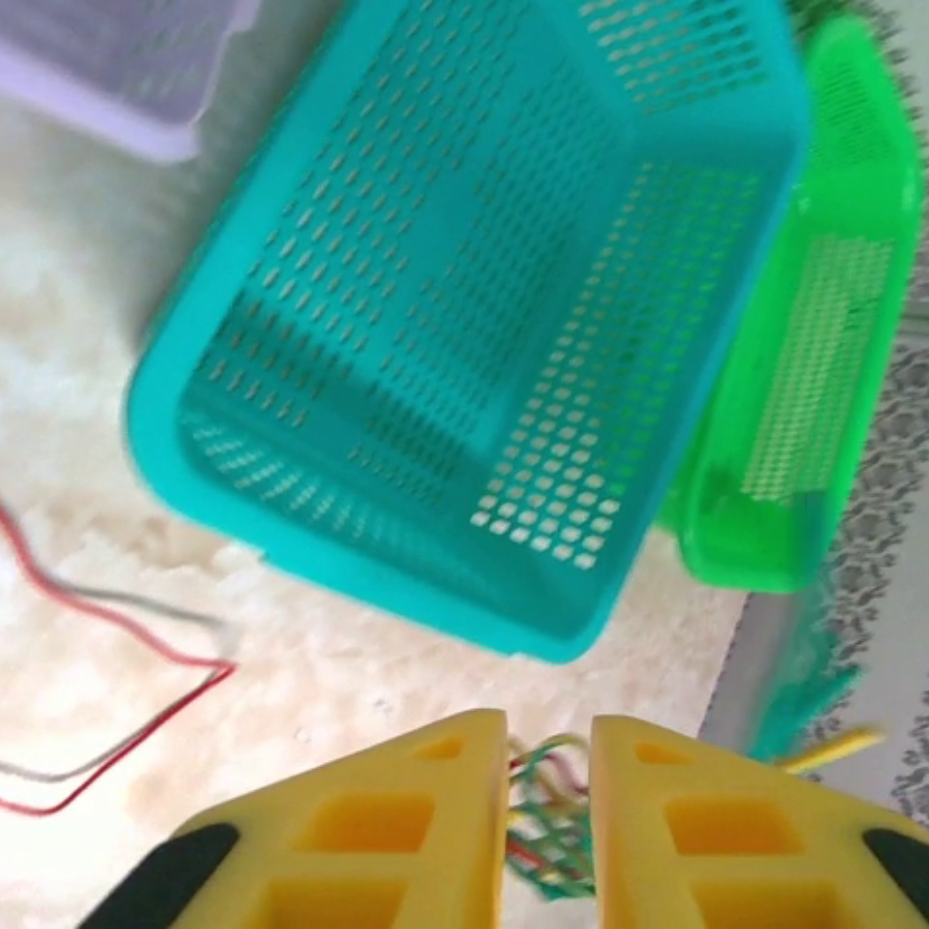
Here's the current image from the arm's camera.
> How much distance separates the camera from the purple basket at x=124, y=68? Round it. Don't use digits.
Twenty-five centimetres.
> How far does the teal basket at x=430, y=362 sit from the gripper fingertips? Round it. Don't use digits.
Thirty-two centimetres.
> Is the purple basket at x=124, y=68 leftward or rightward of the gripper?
Left.
